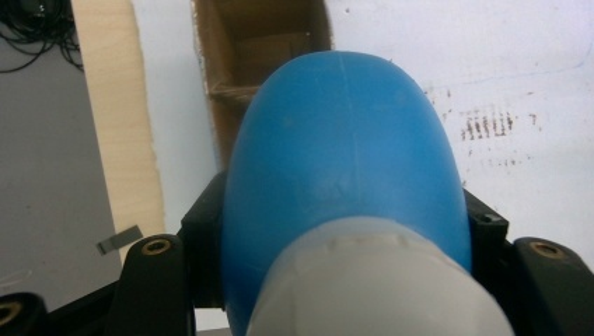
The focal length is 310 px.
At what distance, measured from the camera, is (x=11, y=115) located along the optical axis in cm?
104.6

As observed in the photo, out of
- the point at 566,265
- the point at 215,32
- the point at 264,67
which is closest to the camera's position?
the point at 566,265

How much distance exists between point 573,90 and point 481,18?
16.2 centimetres

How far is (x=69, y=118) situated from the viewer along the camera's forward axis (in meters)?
1.05

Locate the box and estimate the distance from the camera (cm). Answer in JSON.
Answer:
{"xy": [259, 48], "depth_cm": 39.5}

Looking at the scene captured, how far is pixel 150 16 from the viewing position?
1.310 feet

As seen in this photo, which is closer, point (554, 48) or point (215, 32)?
point (215, 32)

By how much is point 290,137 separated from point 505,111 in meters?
0.45

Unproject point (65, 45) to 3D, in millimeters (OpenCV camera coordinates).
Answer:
(-791, -419, 1027)

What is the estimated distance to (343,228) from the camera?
63 mm

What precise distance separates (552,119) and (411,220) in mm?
481

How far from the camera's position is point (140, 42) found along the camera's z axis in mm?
402

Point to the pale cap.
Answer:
(378, 279)

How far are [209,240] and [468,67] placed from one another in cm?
44.2

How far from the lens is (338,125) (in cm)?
7.4

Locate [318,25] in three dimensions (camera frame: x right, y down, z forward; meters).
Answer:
(0.020, -0.131, 0.278)

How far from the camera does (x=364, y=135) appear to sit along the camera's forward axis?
0.240 feet

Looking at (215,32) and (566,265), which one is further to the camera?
(215,32)

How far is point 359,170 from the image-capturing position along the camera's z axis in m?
0.07
